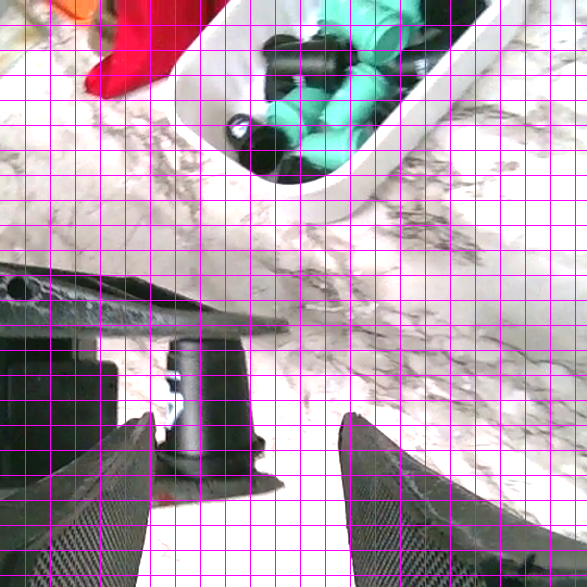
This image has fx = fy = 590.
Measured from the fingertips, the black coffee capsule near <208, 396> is 3.3 centimetres away.
